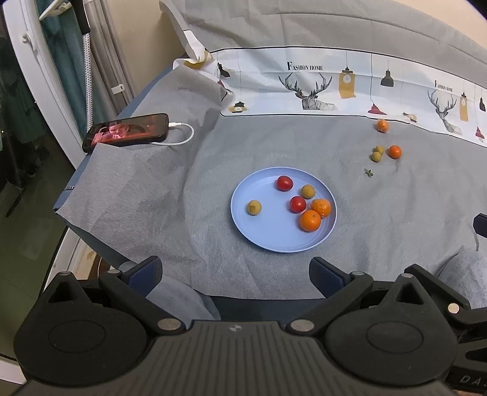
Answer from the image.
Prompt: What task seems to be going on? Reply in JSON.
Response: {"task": "moving small fruit-like items to or from a plate"}

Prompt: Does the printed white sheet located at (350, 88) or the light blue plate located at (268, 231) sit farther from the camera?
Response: The printed white sheet.

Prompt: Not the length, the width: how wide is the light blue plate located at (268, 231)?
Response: 20.0 cm.

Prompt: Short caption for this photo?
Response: Gripper above a table with a plate

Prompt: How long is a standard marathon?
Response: About 42.2 kilometres

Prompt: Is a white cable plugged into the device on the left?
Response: Yes, a white cable is plugged into its end.

